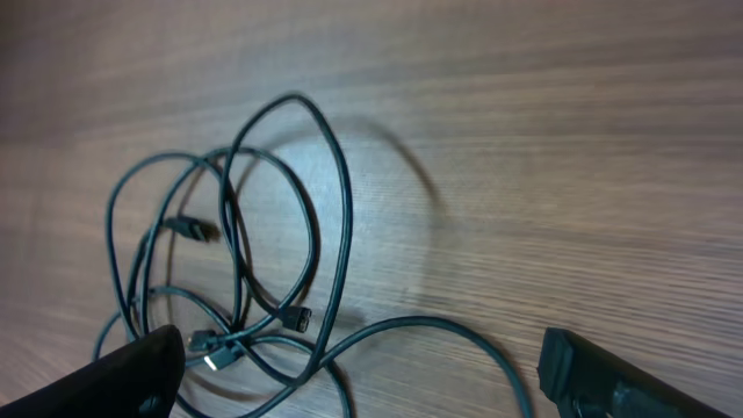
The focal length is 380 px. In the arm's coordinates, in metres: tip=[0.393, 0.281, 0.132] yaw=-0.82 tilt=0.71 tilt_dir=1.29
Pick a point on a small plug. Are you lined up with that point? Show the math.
Small plug: at (189, 226)
Going straight down, the gripper lands at: (465, 304)
Offset right in the picture ~ -0.216 m
Offset up in the picture ~ 0.053 m
Picture right, in the arm's axes = (cos(yaw), sin(yaw)) = (cos(-0.82), sin(-0.82)) = (0.682, -0.731)
Picture up, in the arm's axes = (-sin(yaw), cos(yaw)) = (0.731, 0.682)
Move = offset right * picture right + offset up * picture up = -0.216 * (0.682, -0.731) + 0.053 * (0.731, 0.682) = (-0.109, 0.194) m
Goal = tip + move = (0.393, 0.281) + (-0.109, 0.194) = (0.284, 0.475) m
Length of the move = sqrt((-0.109)**2 + 0.194**2) = 0.223 m
Lined up (within 0.02 m)? 0.223 >= 0.02, so no
